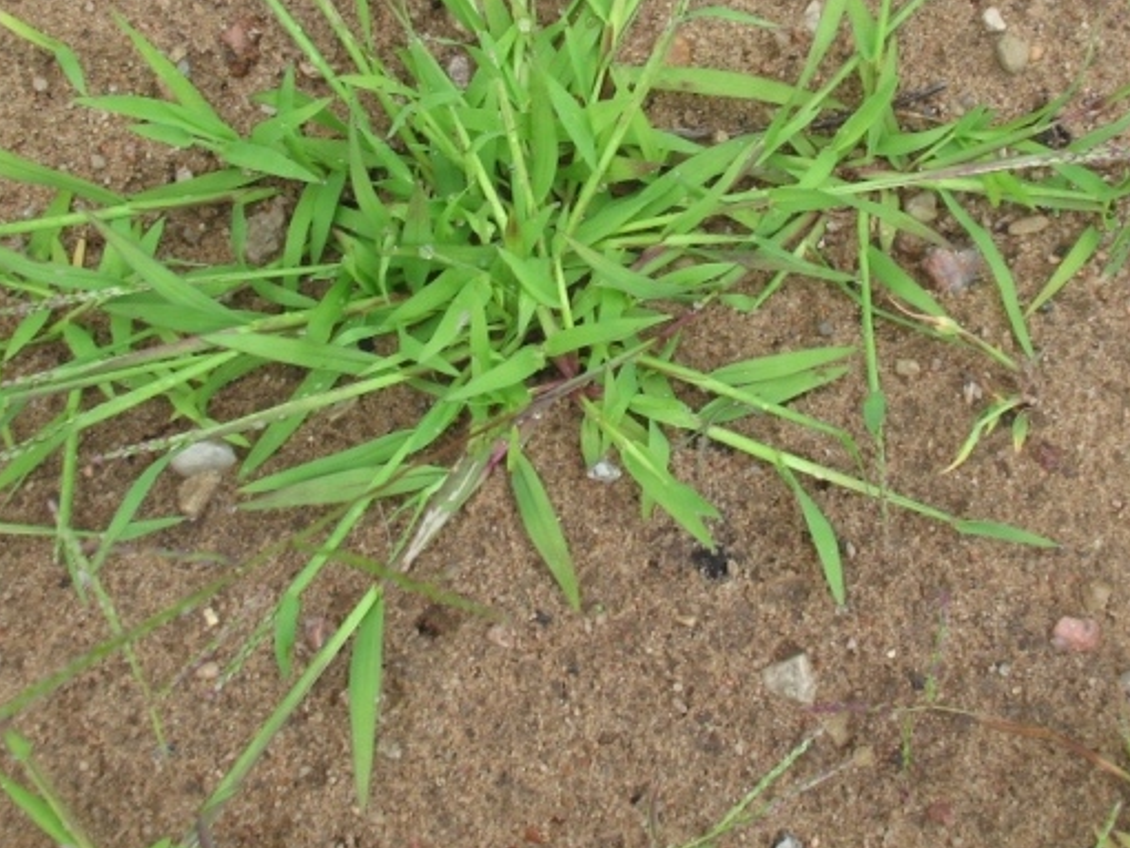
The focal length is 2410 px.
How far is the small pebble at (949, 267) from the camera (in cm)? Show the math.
Edge pixels: (921, 266), (983, 265)
Actual size ≈ 2.0 cm
Size in pixels = √((983 - 921)² + (266 - 265)²) = 62 px
Distance from the camera = focal length · actual size / size in pixels = 2410 · 2.0 / 62 = 77.7 cm
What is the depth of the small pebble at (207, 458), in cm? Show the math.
Edge pixels: (169, 463), (235, 453)
Actual size ≈ 2.1 cm
Size in pixels = √((235 - 169)² + (463 - 453)²) = 67 px
Distance from the camera = focal length · actual size / size in pixels = 2410 · 2.1 / 67 = 75.5 cm
